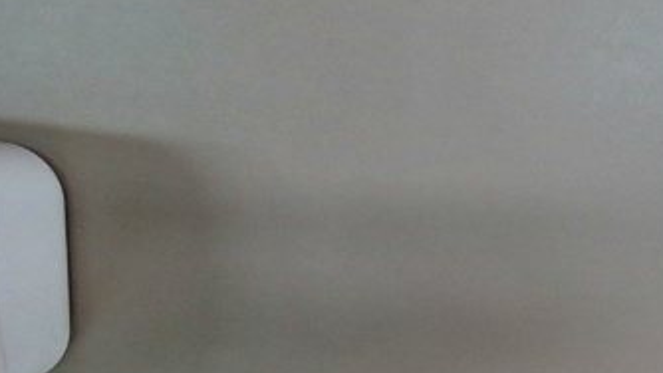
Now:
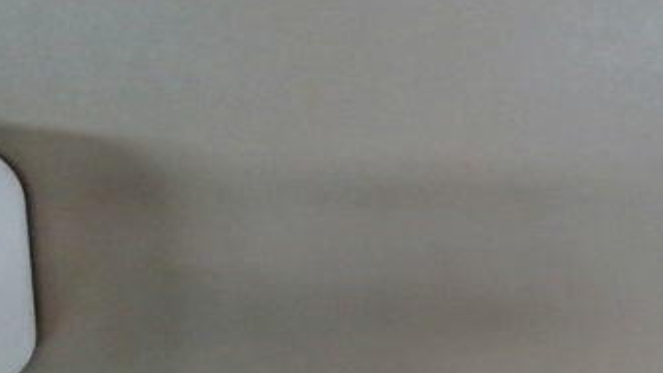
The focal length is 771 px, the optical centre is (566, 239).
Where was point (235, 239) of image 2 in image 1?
[264, 240]
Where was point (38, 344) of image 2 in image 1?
[72, 340]
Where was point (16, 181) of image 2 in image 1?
[57, 181]
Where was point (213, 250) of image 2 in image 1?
[242, 252]
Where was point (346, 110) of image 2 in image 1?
[375, 117]
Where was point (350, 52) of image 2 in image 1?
[380, 61]
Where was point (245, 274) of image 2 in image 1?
[273, 275]
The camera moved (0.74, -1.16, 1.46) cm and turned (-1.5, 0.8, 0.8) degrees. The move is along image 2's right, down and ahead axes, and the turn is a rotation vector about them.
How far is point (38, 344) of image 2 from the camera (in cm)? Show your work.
Same point in image 1: (72, 340)
Lens distortion: too large to triangulate
Estimated depth ≈ 62.8 cm
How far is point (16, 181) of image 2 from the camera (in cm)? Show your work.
Same point in image 1: (57, 181)
Lens distortion: too large to triangulate
Estimated depth ≈ 59.1 cm
